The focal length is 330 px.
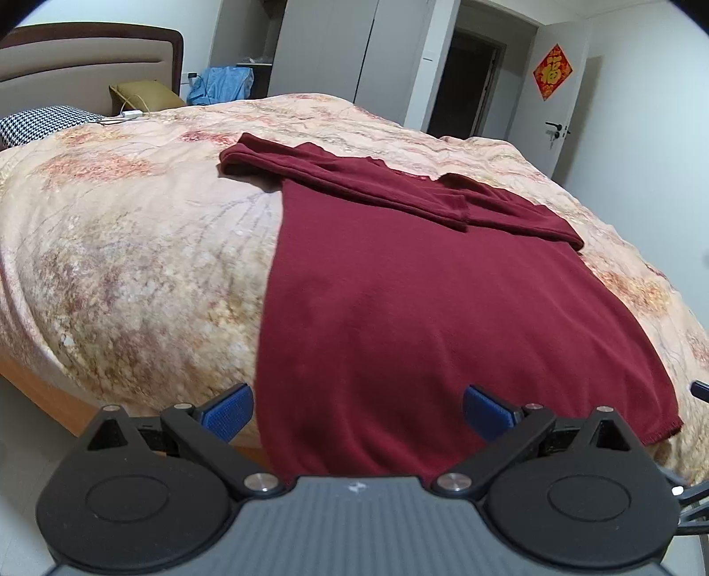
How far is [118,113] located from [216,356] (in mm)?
1793

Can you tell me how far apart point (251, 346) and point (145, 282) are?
0.334 feet

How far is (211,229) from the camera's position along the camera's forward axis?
0.25 m

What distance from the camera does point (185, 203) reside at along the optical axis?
10.77 inches

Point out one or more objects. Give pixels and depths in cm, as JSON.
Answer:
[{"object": "wide bed", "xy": [133, 248], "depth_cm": 22.5}]

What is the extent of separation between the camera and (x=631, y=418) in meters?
0.21

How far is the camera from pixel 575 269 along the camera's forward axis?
12.90 inches

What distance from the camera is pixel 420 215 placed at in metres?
0.36

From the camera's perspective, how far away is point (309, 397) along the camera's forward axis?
19.5 centimetres

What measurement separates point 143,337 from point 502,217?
0.45 metres

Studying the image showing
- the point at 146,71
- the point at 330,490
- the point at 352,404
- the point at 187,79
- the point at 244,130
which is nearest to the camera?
the point at 330,490

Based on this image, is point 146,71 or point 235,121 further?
point 146,71

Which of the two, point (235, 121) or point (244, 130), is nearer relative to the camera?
point (244, 130)

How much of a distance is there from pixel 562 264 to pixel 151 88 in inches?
77.53

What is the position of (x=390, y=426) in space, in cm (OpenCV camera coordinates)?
(2.0, 7.5, 19.8)

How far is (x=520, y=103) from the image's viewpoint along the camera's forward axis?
2.34 m

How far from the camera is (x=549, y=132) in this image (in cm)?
196.0

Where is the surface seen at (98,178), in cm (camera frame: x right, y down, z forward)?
(-32.4, -16.1, 29.1)
